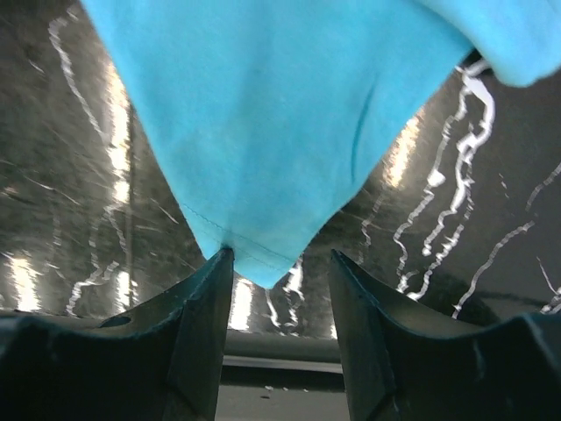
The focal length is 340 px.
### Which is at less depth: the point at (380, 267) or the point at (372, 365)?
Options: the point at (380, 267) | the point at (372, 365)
the point at (372, 365)

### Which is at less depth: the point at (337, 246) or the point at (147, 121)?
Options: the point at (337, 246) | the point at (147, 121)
the point at (147, 121)

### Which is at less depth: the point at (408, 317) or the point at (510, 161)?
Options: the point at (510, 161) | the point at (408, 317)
the point at (408, 317)

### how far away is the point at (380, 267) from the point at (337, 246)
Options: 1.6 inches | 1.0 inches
1.0 inches

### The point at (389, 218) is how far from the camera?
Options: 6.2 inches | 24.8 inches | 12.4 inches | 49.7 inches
6.2 inches

